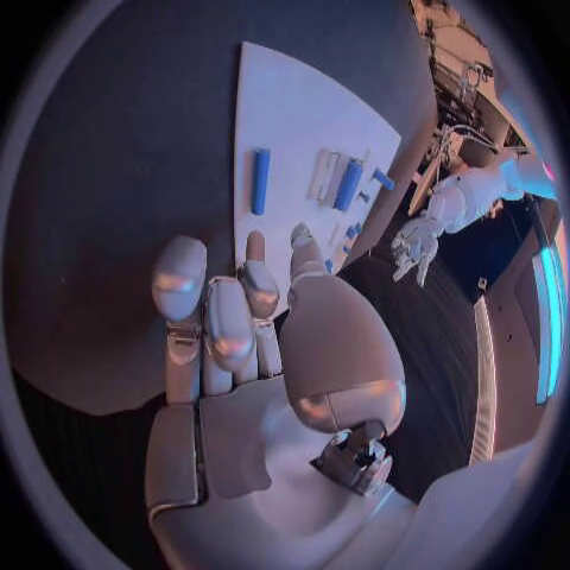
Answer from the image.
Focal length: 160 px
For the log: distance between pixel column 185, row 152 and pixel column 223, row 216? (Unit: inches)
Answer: 2.5
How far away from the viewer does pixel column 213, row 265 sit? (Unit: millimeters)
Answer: 174
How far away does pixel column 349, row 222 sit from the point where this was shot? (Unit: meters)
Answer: 0.336
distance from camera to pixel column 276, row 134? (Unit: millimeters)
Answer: 122
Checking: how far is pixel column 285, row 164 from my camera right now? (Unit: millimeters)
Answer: 150
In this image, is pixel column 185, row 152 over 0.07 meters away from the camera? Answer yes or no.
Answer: yes
